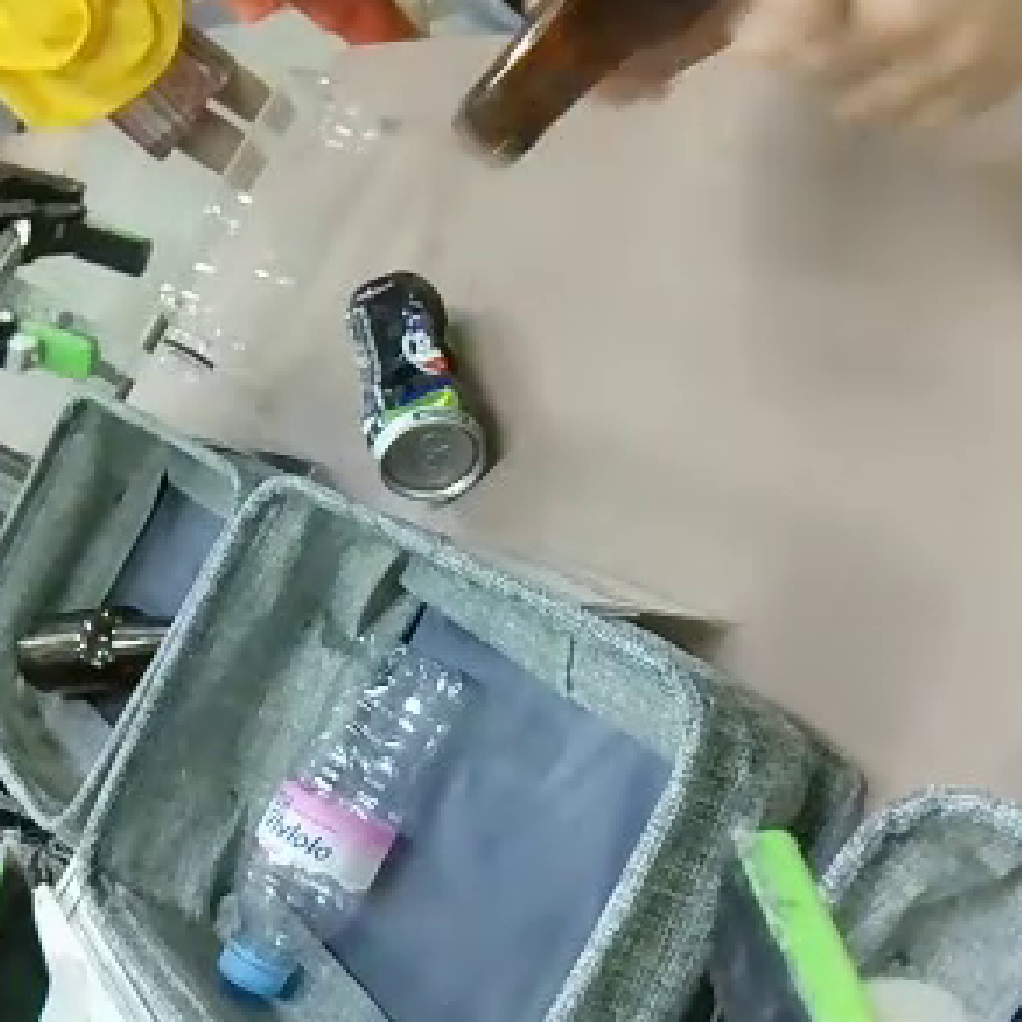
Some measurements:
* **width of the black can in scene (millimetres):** 53
